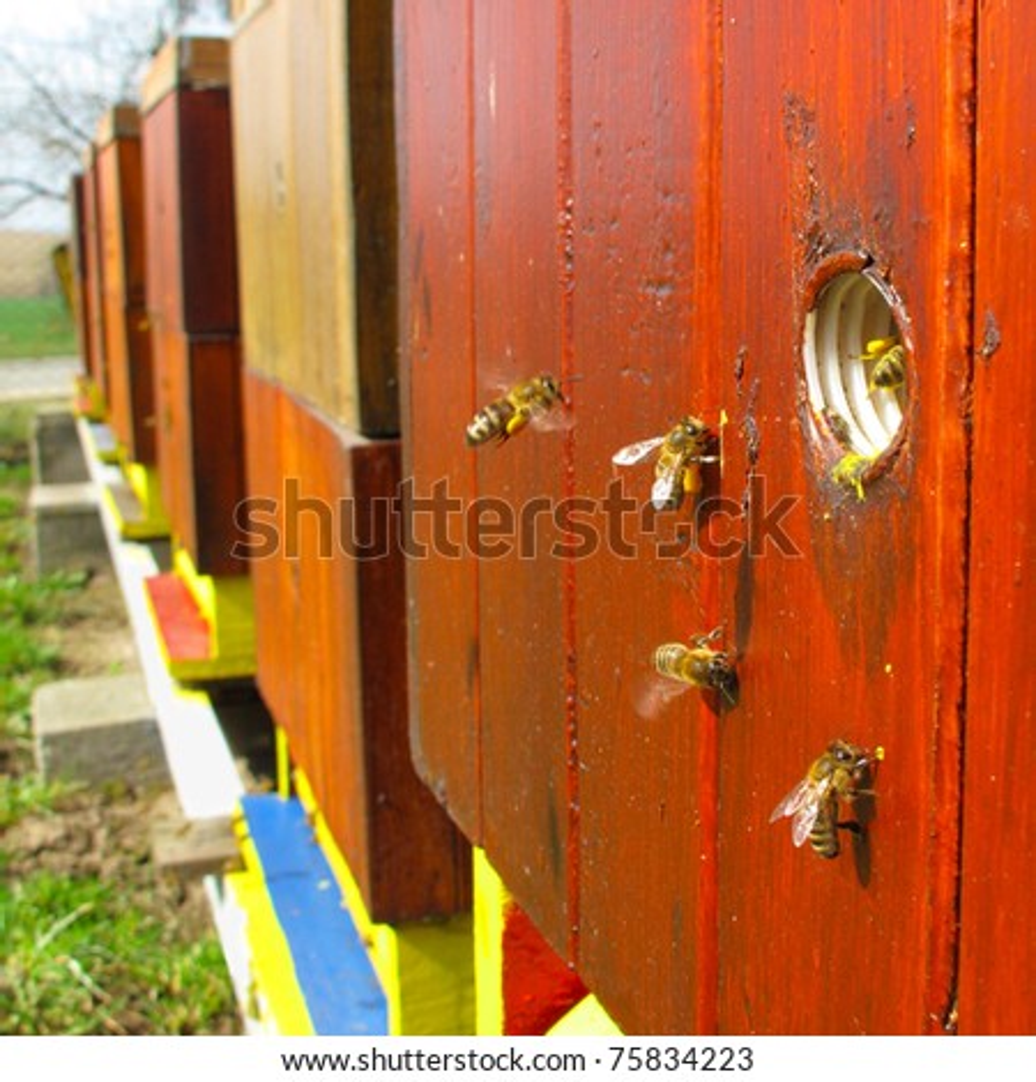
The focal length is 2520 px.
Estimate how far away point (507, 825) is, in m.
0.46
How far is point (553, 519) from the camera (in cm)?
42.0
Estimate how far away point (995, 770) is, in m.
0.31
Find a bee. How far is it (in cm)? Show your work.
Position in the image: (827, 795)
Edges: (797, 843), (857, 749)
Size in pixels = sqrt((857 - 797)**2 + (843 - 749)**2) = 112 px
Real size ~ 1.4 cm
Depth = focal length * real size / size in pixels = 2520 * 1.4 / 112 = 31.5 cm
